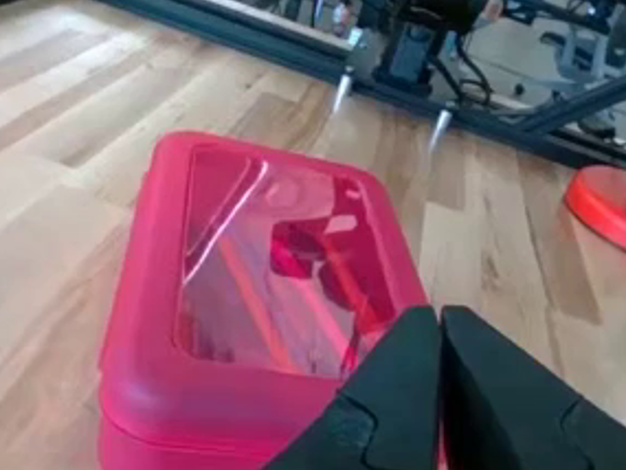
(1) Of pixel x=345, y=247 and pixel x=613, y=337, which sits deeper in the scene? Tell me briefly.
Solution: Pixel x=613, y=337 is further away.
(2) Pixel x=308, y=359 or pixel x=394, y=42: which one is farther away from the camera? Tell me briefly.
Solution: Pixel x=394, y=42 is further.
(3) Which is closer: pixel x=108, y=45, pixel x=9, y=383? Tell me briefly.
Solution: Pixel x=9, y=383 is in front.
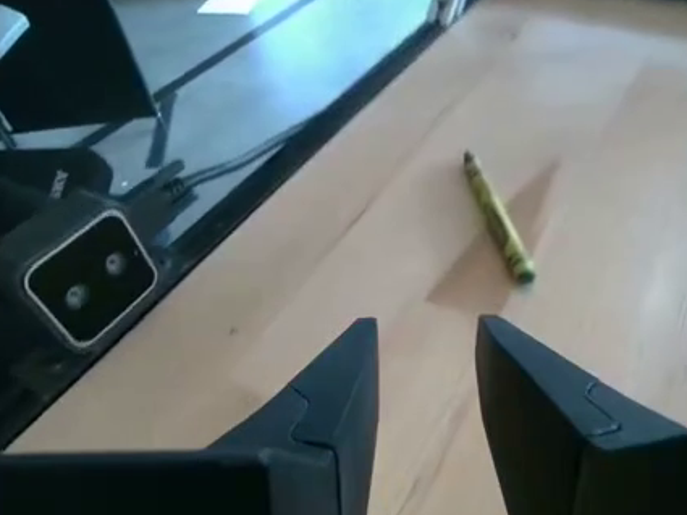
(4) Of pixel x=385, y=225 and pixel x=62, y=225, which sits deeper in the scene? Tell me briefly.
Solution: Pixel x=385, y=225 is further away.
(5) Pixel x=227, y=139 or pixel x=616, y=364: which one is farther away from the camera? Tell me briefly.
Solution: Pixel x=227, y=139 is further.
(6) Which is closer: pixel x=409, y=333, pixel x=608, y=107? Tell me briefly.
Solution: Pixel x=409, y=333 is in front.
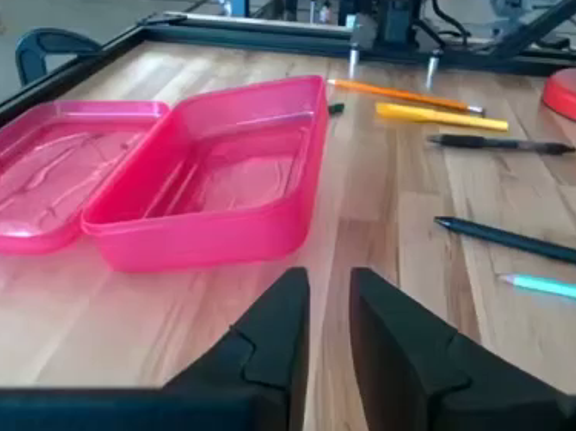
(7) Of pixel x=374, y=284 and pixel x=122, y=384, which sits deeper in the scene? Tell me briefly.
Solution: Pixel x=122, y=384 is further away.
(8) Pixel x=232, y=218 or pixel x=469, y=261: which one is farther away from the camera? Tell me briefly.
Solution: Pixel x=469, y=261 is further.
(9) Which is closer: pixel x=499, y=204, pixel x=461, y=103? Tell me briefly.
Solution: Pixel x=499, y=204 is in front.
